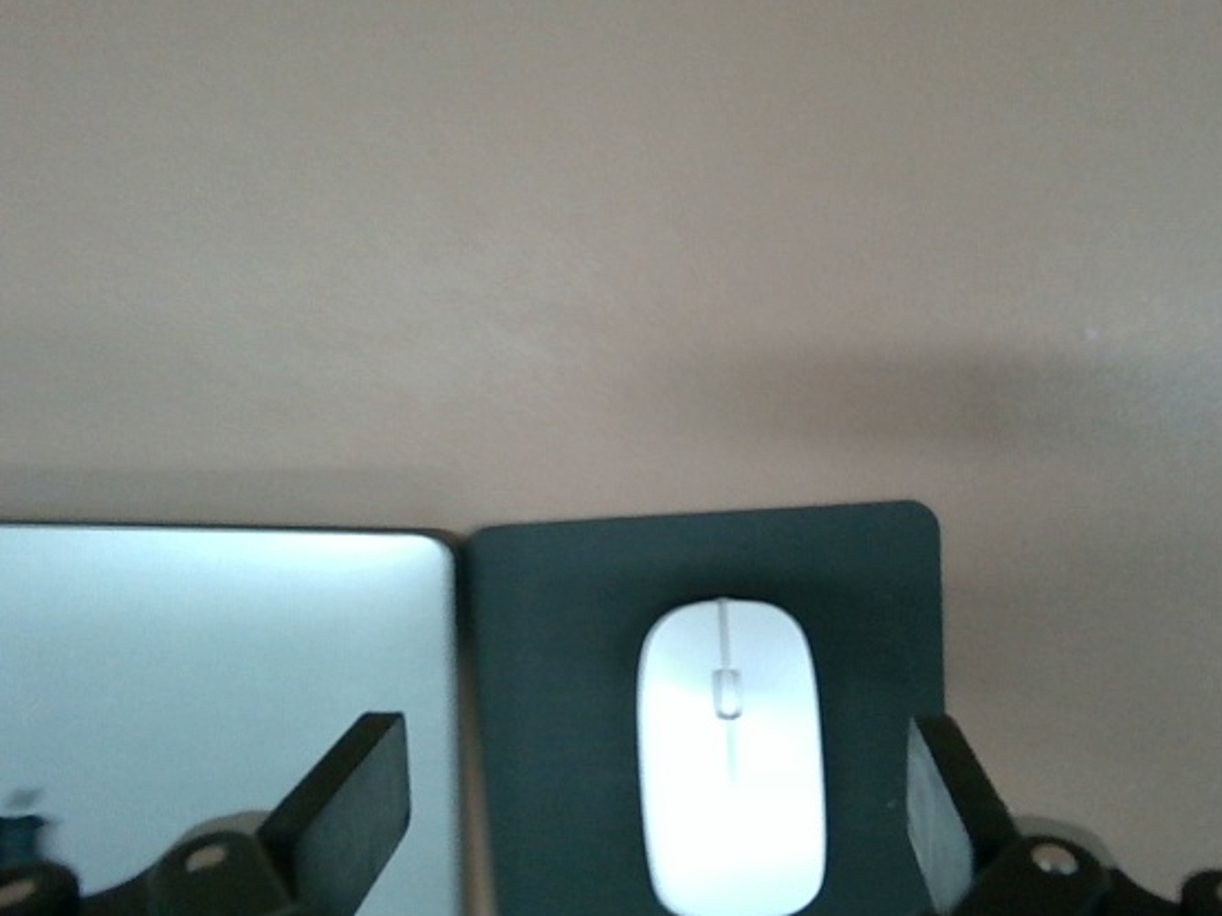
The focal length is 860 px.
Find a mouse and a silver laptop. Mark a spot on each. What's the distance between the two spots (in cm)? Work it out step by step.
Mouse: pixel (727, 677), depth ≈ 27.9 cm
Silver laptop: pixel (183, 666), depth ≈ 28.1 cm
Gap in the image plane ≈ 18.0 cm
Depth gap = 28.1 - 27.9 = 0.2 cm
Straight-line distance = √(gap in the image plane² + depth gap²) = √(18.0² + 0.2²) = 18.0 cm
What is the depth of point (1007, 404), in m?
0.285
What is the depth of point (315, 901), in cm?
11.6
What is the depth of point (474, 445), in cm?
28.5
